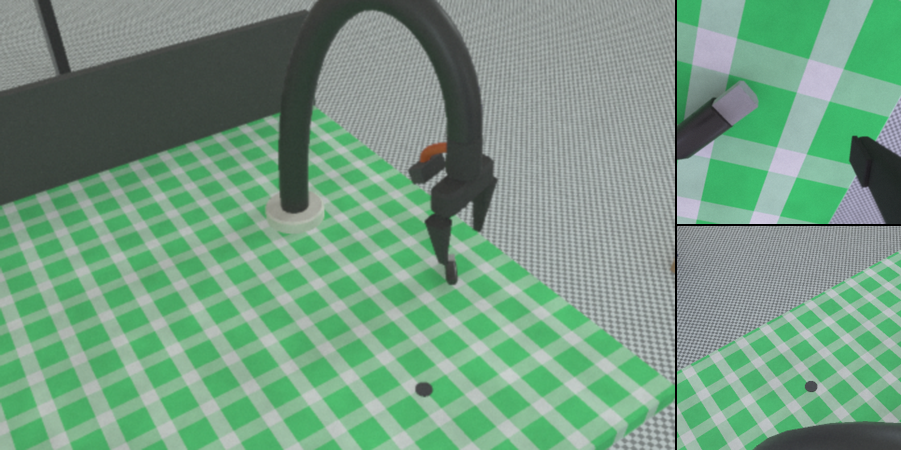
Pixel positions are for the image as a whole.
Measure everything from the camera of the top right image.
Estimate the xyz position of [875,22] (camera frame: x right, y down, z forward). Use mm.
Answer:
(38, -40, 115)

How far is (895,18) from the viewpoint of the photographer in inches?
4.54

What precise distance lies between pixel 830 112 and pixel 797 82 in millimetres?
25

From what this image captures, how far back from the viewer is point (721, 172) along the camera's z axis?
14.8 centimetres

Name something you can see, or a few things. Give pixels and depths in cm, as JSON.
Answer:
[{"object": "plug", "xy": [710, 121], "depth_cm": 11.5}]

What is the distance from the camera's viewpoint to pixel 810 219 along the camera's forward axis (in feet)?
0.56

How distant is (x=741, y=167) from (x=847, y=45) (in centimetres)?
8.8

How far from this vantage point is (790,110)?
133mm

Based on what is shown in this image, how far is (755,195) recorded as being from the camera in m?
0.16

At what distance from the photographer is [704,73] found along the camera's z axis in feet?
0.39

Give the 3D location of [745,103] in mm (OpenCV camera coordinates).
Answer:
(-20, -4, 115)

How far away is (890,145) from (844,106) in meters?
1.29

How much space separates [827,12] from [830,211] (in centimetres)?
12.3

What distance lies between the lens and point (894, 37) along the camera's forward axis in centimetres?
11.9

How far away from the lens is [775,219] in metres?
0.17
